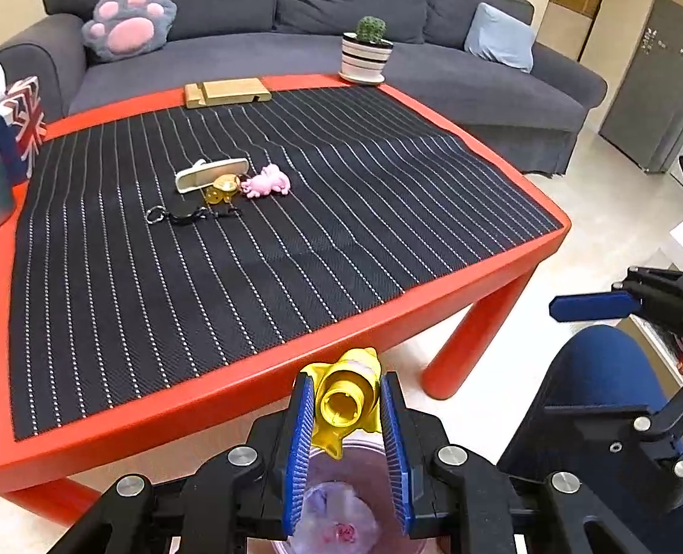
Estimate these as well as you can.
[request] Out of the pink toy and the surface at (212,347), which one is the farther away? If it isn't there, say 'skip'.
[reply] The pink toy is the more distant one.
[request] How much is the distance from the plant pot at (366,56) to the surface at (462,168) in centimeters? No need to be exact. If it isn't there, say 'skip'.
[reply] Approximately 31 centimeters.
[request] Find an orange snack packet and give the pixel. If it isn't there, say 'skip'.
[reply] skip
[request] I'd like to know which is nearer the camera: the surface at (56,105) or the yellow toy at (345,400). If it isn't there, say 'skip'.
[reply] The yellow toy at (345,400) is closer.
